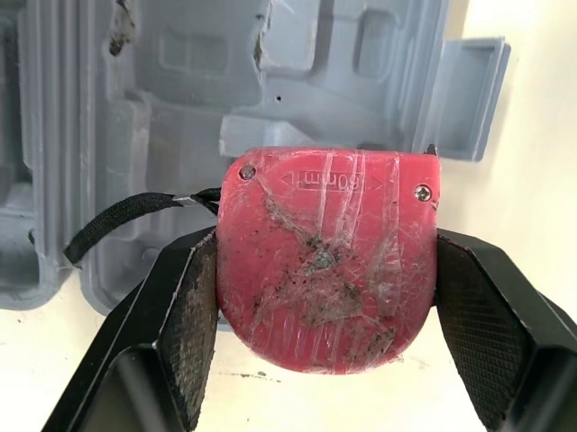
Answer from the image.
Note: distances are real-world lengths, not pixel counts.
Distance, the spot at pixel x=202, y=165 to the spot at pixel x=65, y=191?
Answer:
48 millimeters
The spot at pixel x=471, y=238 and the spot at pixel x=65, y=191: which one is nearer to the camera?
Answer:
the spot at pixel x=471, y=238
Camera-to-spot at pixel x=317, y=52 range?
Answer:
122 millimeters
